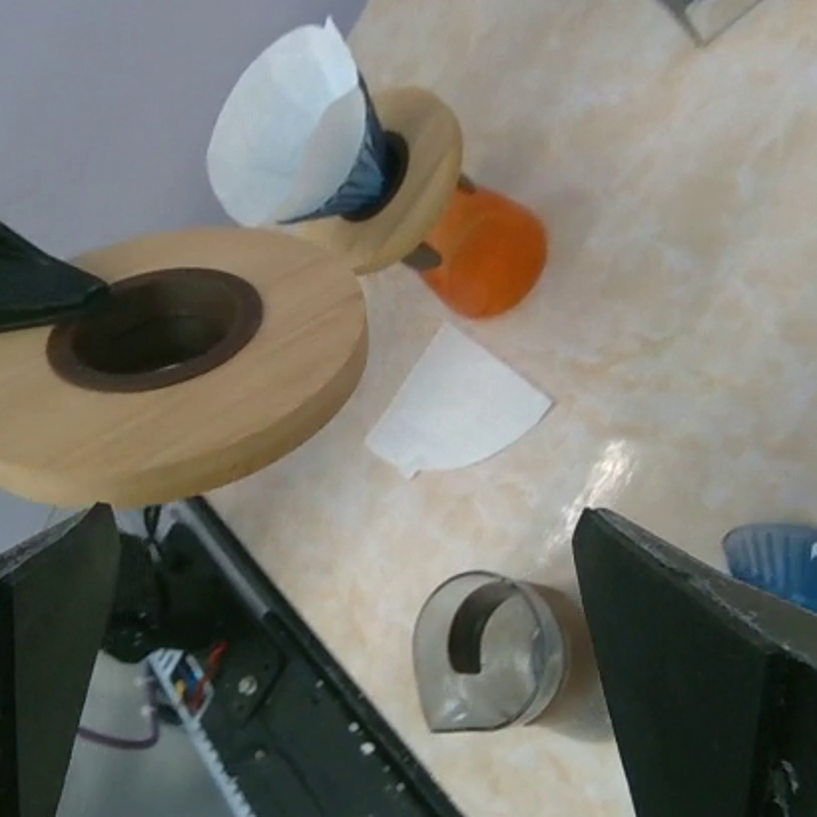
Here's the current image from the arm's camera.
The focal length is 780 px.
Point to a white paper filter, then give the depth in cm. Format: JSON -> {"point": [287, 120], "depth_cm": 44.1}
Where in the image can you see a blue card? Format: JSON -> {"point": null}
